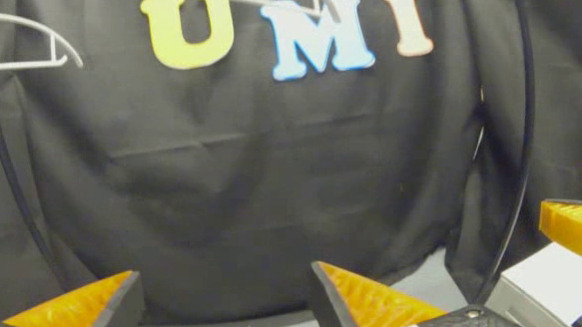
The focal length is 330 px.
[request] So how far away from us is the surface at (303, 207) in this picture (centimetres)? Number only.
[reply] 101.3
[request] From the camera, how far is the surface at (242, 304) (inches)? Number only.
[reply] 44.1
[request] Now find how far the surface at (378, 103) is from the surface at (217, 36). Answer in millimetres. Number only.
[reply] 564
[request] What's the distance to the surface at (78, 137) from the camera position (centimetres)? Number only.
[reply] 81.8
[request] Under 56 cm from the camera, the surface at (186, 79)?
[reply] no
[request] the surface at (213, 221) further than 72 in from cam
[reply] no
